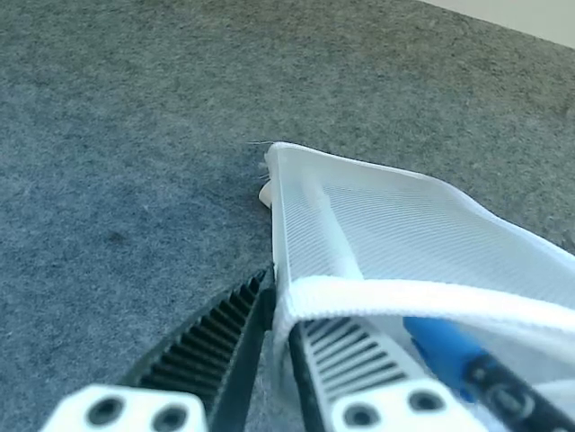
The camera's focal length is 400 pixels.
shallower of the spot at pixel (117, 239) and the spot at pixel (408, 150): The spot at pixel (117, 239).
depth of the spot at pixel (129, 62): 378 millimetres.
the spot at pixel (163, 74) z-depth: 374 millimetres.
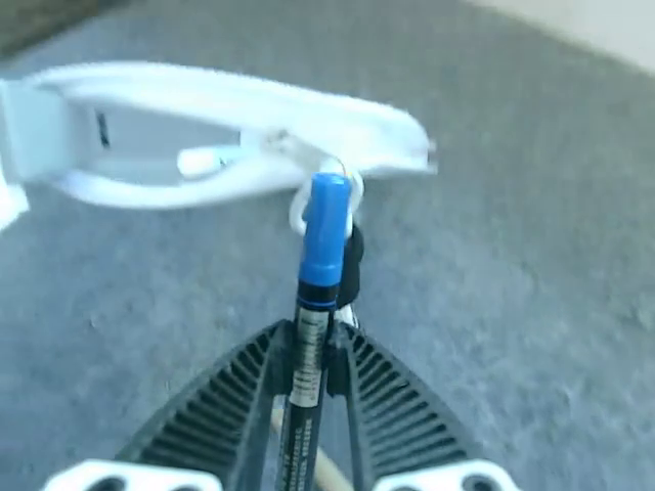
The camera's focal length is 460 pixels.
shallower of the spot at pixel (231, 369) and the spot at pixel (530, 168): The spot at pixel (231, 369).
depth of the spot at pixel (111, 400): 264 millimetres.
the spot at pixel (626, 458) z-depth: 226 millimetres.
